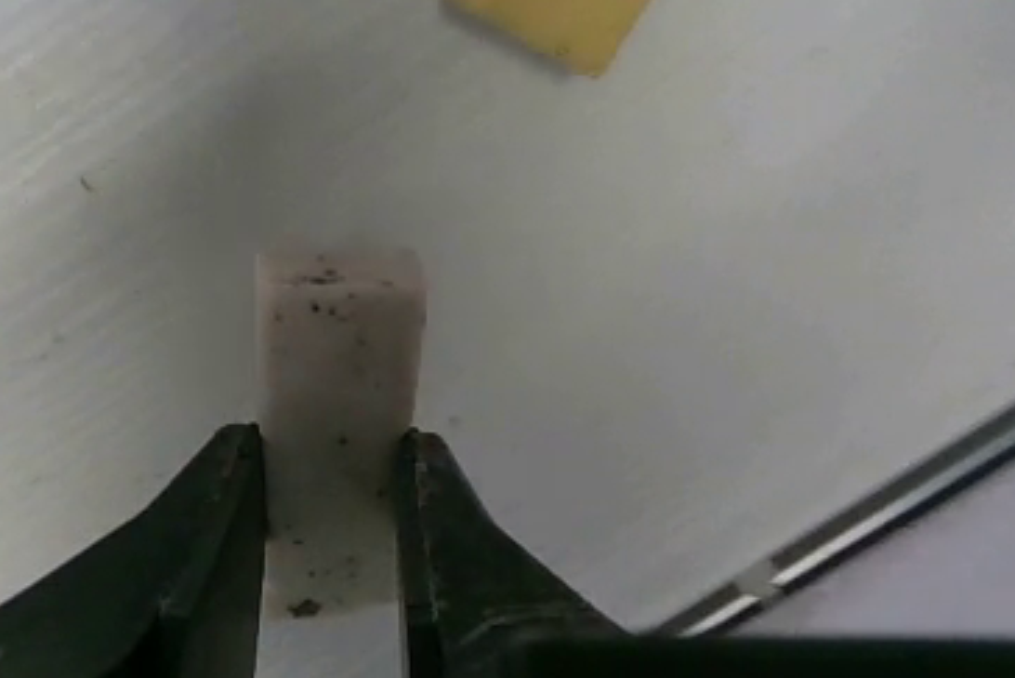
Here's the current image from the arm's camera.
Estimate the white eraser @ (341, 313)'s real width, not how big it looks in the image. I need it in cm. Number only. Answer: 1.8
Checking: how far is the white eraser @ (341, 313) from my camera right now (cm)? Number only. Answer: 13.2
